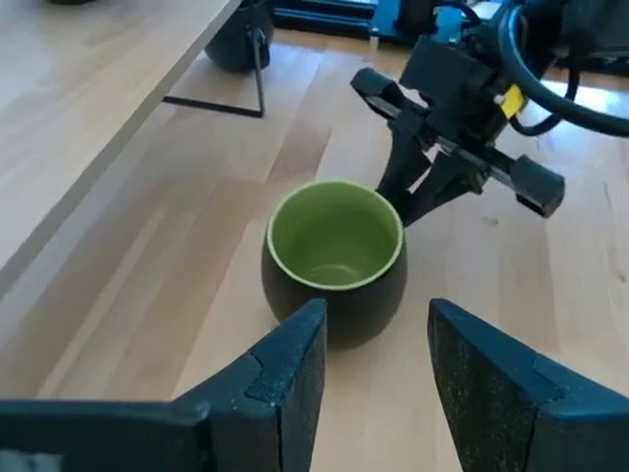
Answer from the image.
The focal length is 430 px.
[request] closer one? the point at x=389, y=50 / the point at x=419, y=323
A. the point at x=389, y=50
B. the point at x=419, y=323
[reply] B
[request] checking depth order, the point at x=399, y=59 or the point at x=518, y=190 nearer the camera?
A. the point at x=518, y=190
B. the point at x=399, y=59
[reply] A
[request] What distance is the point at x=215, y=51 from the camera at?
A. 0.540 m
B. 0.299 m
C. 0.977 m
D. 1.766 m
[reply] A
